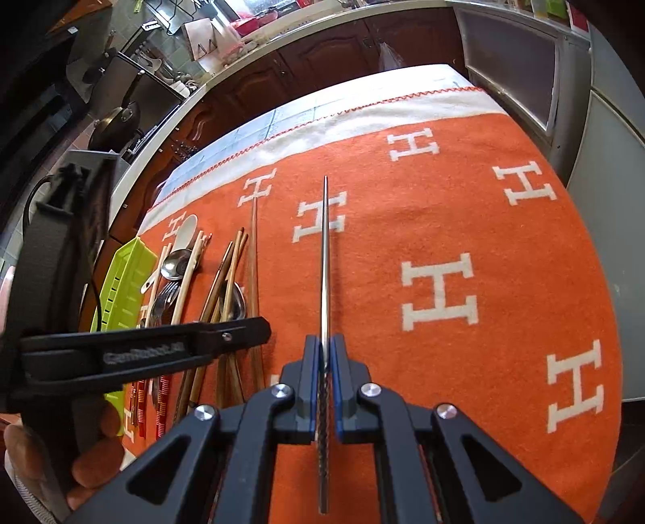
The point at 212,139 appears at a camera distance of 79.6 cm.
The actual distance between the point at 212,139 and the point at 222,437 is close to 103.3 cm.
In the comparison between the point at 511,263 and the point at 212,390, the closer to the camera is the point at 511,263.
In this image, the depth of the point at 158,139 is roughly 54.1 cm.
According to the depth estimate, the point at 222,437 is 6.2 cm from the camera.
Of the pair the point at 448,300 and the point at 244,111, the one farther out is the point at 244,111.
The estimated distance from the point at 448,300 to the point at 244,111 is 117.1 cm.
